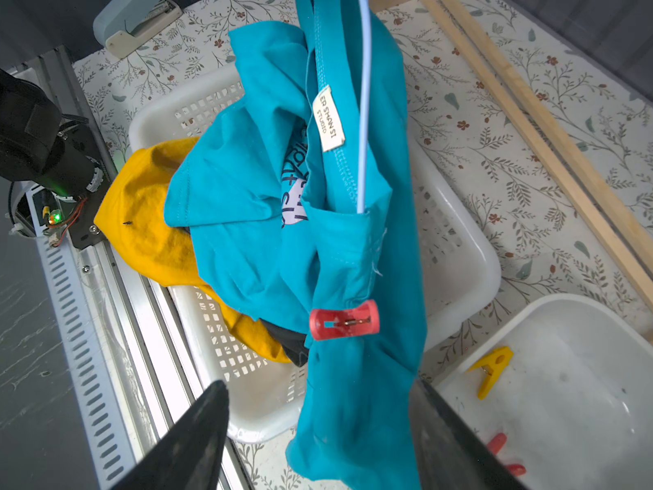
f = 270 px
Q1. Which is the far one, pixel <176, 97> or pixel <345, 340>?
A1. Pixel <176, 97>

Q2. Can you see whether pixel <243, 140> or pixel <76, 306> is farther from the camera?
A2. Pixel <76, 306>

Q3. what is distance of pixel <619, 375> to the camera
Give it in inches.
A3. 10.6 inches

